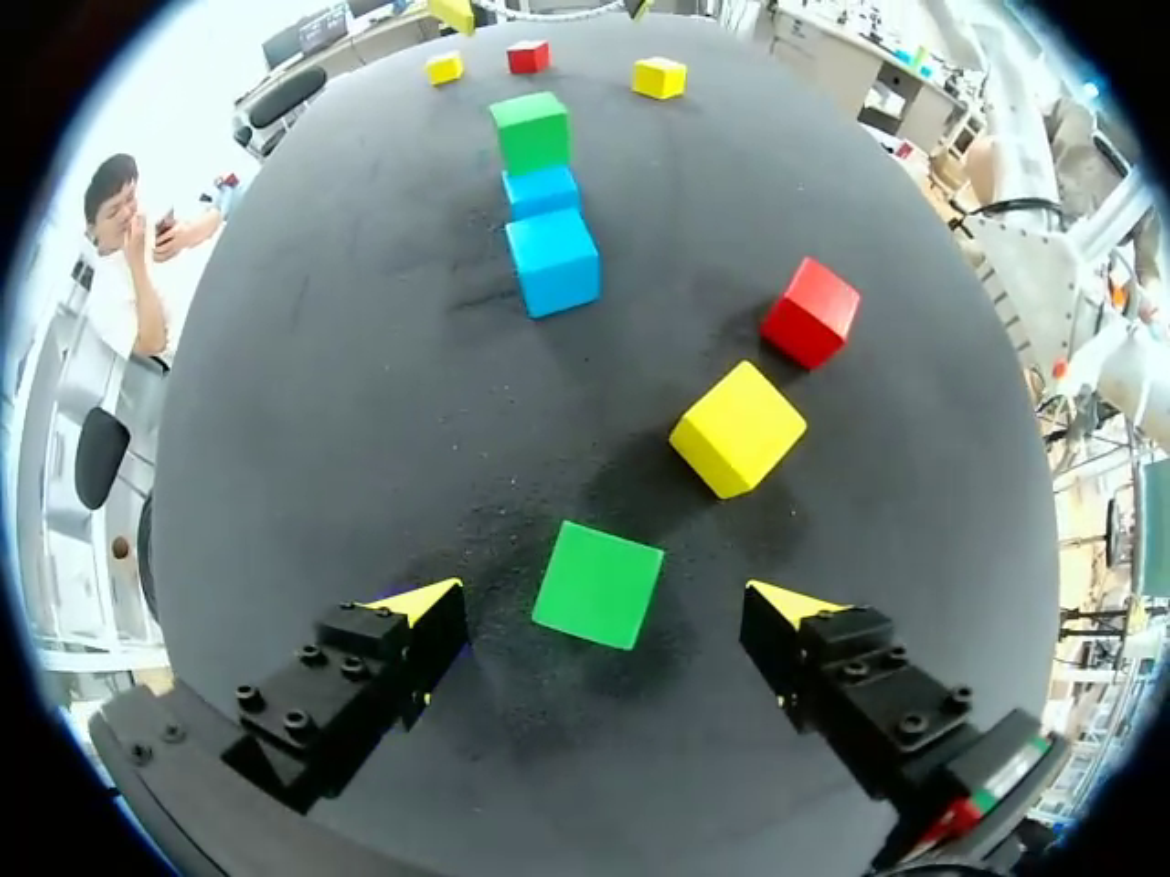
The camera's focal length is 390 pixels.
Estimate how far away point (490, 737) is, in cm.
11.4
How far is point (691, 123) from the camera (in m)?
0.203
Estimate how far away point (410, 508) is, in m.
0.136
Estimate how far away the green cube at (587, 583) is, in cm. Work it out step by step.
Physical size ~ 2.9 cm
Opposite edges: (547, 571), (647, 602)
Apparent size = sqrt((647 - 547)**2 + (602 - 571)**2) = 105 px
Depth = focal length * physical size / apparent size = 390 * 2.9 / 105 = 10.8 cm
